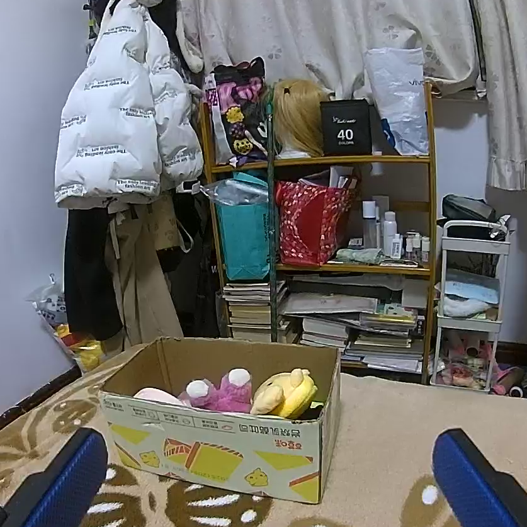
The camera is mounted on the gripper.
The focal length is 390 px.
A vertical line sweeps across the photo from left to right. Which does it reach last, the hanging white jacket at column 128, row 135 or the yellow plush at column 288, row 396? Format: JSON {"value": "the yellow plush"}
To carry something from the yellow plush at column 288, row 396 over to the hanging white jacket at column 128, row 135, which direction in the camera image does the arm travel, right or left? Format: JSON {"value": "left"}
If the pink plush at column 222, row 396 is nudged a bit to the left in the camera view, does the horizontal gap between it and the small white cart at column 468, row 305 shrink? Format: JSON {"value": "no"}
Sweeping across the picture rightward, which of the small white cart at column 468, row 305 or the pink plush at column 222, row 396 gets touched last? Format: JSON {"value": "the small white cart"}
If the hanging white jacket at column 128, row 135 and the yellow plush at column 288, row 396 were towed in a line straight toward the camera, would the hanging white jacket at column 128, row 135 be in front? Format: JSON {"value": "no"}
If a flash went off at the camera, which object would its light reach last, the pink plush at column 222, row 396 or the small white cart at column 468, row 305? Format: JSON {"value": "the small white cart"}
